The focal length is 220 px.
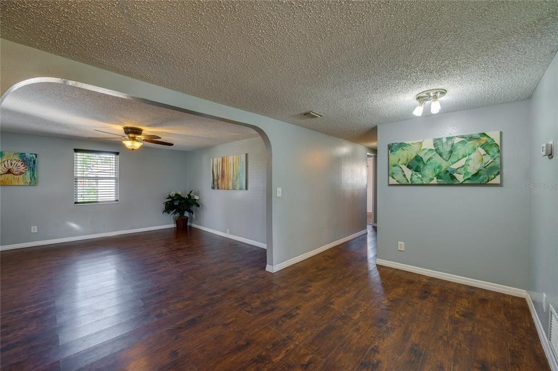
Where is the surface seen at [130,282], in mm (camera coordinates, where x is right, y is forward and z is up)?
(-1981, 2973, -1295)

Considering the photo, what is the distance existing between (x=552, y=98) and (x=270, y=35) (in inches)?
85.4

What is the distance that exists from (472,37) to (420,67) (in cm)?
39

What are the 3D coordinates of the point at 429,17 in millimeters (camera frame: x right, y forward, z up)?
(859, 1275, 960)

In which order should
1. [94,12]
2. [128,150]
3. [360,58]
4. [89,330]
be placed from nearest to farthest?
[94,12]
[360,58]
[89,330]
[128,150]

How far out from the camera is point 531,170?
2.44m

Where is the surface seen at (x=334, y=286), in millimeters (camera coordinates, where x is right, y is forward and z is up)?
(713, 2865, -1297)

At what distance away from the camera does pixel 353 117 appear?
3.21 metres

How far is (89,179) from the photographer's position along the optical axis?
5375mm

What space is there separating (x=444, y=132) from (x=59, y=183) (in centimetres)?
740

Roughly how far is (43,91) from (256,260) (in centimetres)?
344

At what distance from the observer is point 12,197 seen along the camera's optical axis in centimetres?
448

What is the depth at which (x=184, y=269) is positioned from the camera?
3449 mm

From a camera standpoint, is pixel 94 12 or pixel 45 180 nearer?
pixel 94 12

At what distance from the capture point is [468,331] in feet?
6.49

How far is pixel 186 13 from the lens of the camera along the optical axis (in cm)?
126

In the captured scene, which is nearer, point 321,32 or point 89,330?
point 321,32

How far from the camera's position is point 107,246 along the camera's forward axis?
15.3ft

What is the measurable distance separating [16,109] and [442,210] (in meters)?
5.92

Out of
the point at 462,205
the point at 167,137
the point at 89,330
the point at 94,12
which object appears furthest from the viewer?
the point at 167,137

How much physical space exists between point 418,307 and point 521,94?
251cm

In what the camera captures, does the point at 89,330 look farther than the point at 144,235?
No

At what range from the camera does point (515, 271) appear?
2592 mm
